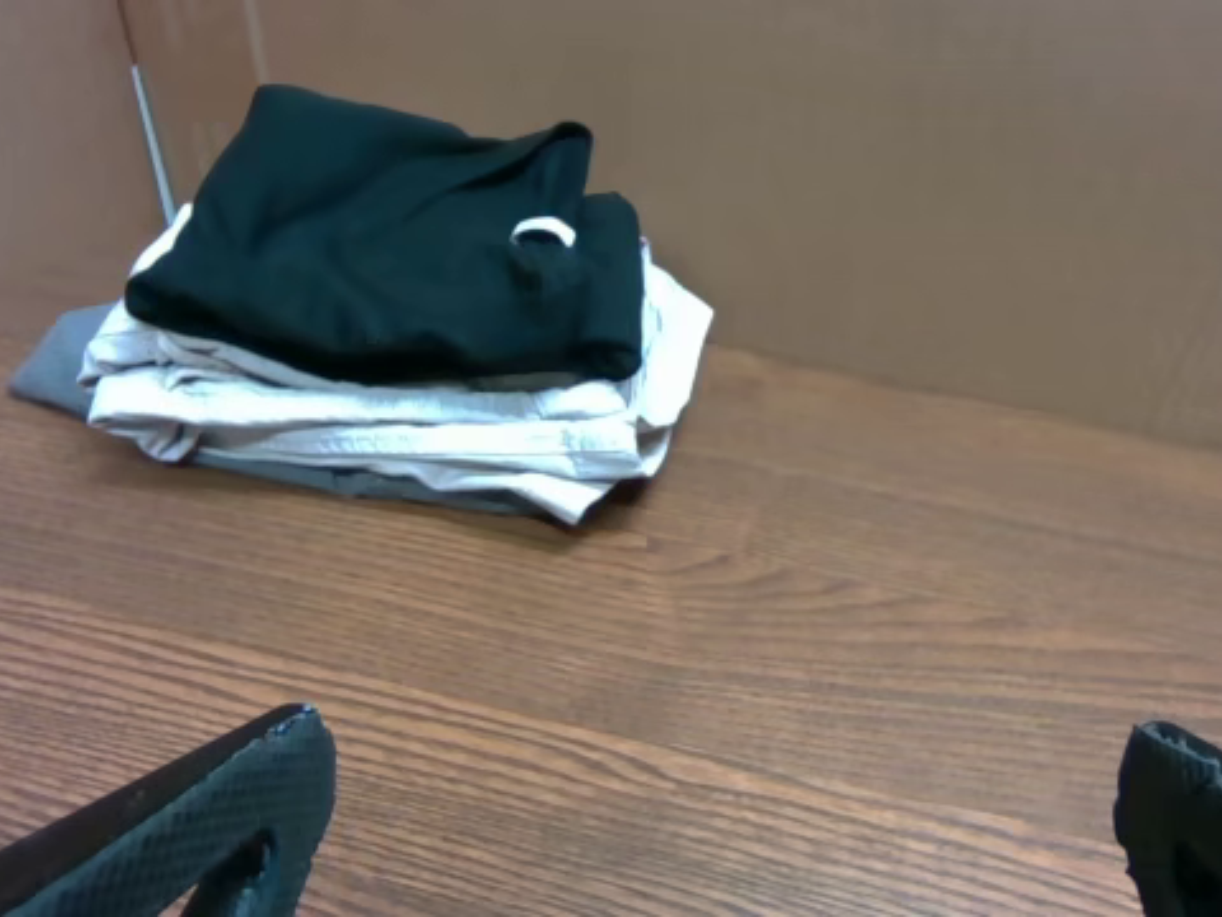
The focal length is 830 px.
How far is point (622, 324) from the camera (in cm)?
40.4
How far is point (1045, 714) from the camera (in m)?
0.344
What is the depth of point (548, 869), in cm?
25.5
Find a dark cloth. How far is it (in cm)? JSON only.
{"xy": [347, 268], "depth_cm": 38.7}
